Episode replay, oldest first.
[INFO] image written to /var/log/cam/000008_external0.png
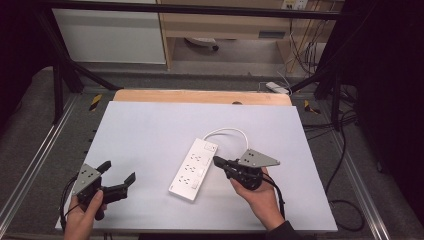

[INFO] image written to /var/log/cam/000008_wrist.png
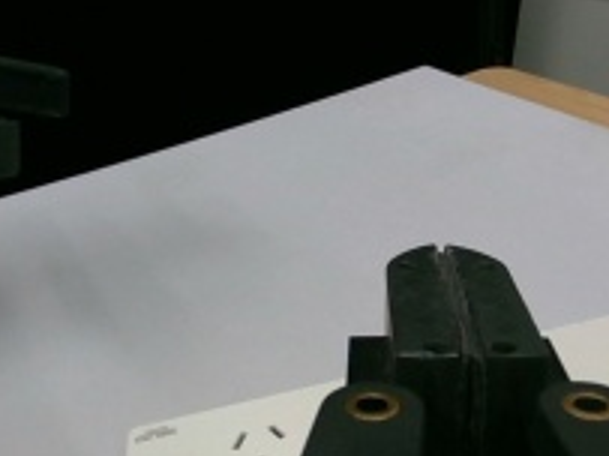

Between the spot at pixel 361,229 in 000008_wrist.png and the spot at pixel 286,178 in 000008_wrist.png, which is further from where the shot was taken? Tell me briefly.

The spot at pixel 286,178 in 000008_wrist.png lies farther out.

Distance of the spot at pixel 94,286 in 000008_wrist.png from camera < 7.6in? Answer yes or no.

no

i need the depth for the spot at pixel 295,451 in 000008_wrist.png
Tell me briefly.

Approximately 8.9in.

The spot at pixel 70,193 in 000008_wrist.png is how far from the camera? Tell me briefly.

It's about 19.6in away.

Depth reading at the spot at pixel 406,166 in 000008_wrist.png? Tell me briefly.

About 18.3in from the camera.

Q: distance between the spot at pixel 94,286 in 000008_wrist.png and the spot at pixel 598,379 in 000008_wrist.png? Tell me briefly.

approx 10.8in

